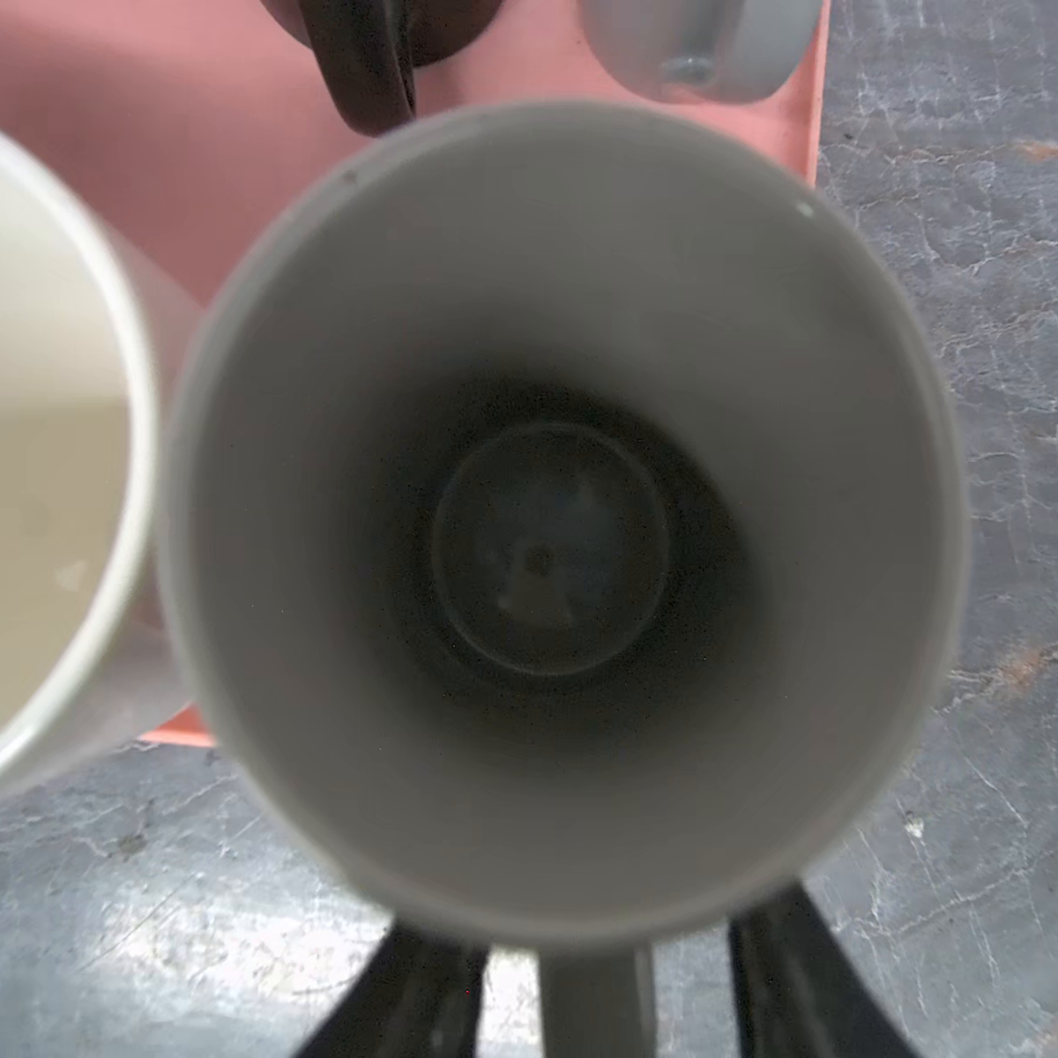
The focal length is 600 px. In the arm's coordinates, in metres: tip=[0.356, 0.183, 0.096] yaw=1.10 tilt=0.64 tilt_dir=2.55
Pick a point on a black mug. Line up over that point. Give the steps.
Black mug: at (368, 38)
Spot straight below the gripper: (576, 746)
Offset right in the image ≈ -0.045 m
Offset up in the image ≈ 0.142 m
Image right, in the arm's axes = (cos(yaw), sin(yaw)) = (cos(1.10), sin(1.10)) = (0.454, 0.891)
Image up, in the arm's axes = (-sin(yaw), cos(yaw)) = (-0.891, 0.454)
Move = offset right × image right + offset up × image up = -0.045 × (0.454, 0.891) + 0.142 × (-0.891, 0.454) = (-0.147, 0.024) m
New position = tip + move = (0.356, 0.183) + (-0.147, 0.024) = (0.209, 0.207) m
Length of the move = √((-0.147)² + 0.024²) = 0.149 m
Lined up to begin with (within 0.02 m)? 0.149 ≥ 0.02, so no
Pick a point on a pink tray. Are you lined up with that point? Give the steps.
Pink tray: at (168, 100)
Spot straight below the gripper: (576, 746)
Offset right in the image ≈ -0.117 m
Offset up in the image ≈ 0.170 m
Image right, in the arm's axes = (cos(yaw), sin(yaw)) = (cos(1.10), sin(1.10)) = (0.454, 0.891)
Image up, in the arm's axes = (-sin(yaw), cos(yaw)) = (-0.891, 0.454)
Move = offset right × image right + offset up × image up = -0.117 × (0.454, 0.891) + 0.170 × (-0.891, 0.454) = (-0.205, -0.027) m
New position = tip + move = (0.356, 0.183) + (-0.205, -0.027) = (0.151, 0.156) m
Length of the move = √((-0.205)² + (-0.027)²) = 0.207 m
Lined up (within 0.02 m)? 0.207 ≥ 0.02, so no
